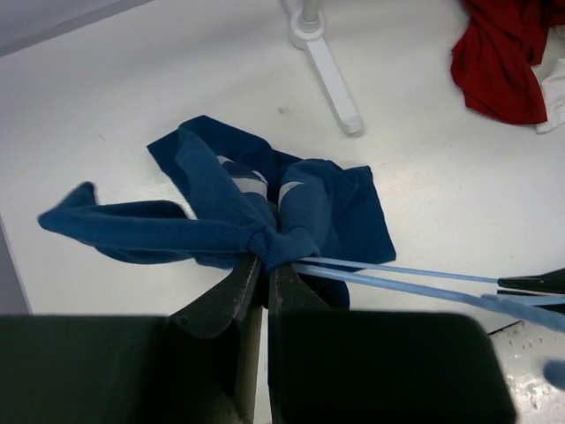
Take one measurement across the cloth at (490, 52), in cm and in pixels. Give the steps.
True size ≈ 13.7 cm
Edge pixels: (455, 46), (540, 62)
Size in pixels = √((540 - 455)² + (62 - 46)²) = 86 px
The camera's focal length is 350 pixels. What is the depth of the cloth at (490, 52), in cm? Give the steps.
Distance from the camera = focal length · true size / size in pixels = 350 · 13.7 / 86 = 55.8 cm
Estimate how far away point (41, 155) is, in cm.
55.2
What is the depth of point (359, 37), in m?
0.564
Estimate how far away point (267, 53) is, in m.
0.564
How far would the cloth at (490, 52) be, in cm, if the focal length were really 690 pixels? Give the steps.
Distance from the camera = focal length · true size / size in pixels = 690 · 13.7 / 86 = 109.9 cm
